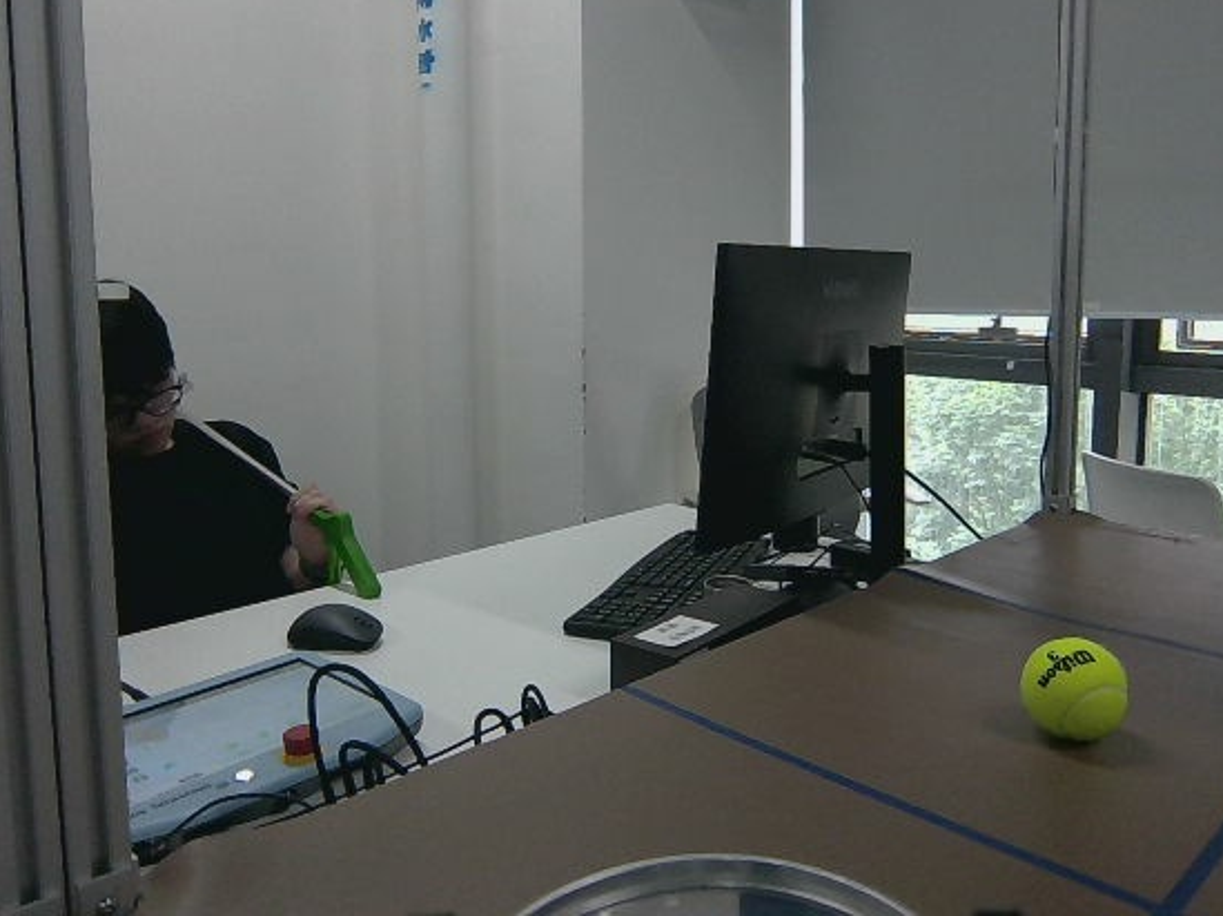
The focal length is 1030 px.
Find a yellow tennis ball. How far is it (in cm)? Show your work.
Location: (1072, 676)
Endpoints: (1073, 638), (1073, 738)
Apparent size = 738 - 638 = 100 px
True size ~ 6.6 cm
Distance = focal length * true size / apparent size = 1030 * 6.6 / 100 = 68.0 cm
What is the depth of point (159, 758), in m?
0.842
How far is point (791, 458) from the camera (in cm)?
117.4
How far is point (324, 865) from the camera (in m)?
0.563
